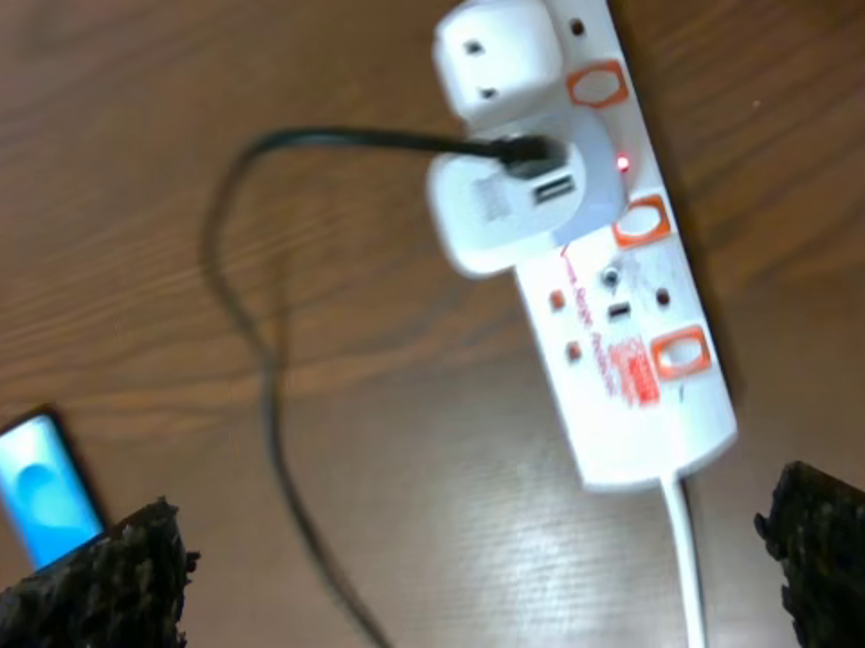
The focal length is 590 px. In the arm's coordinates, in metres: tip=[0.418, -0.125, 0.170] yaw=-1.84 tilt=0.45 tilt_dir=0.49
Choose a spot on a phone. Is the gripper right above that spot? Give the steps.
Phone: pixel (29, 465)
Spot straight below the gripper: (574, 367)
Offset right in the picture ≈ -0.361 m
Offset up in the picture ≈ -0.094 m
Picture right, in the arm's axes = (cos(yaw), sin(yaw)) = (cos(-1.84), sin(-1.84)) = (-0.266, -0.964)
Picture up, in the arm's axes = (-sin(yaw), cos(yaw)) = (0.964, -0.266)
Move = offset right × picture right + offset up × picture up = -0.361 × (-0.266, -0.964) + (-0.094) × (0.964, -0.266) = (0.005, 0.373) m
Goal = tip + move = (0.418, -0.125) + (0.005, 0.373) = (0.423, 0.248) m
Length of the move = √(0.005² + 0.373²) = 0.373 m
Lined up (within 0.02 m)? 0.373 ≥ 0.02, so no
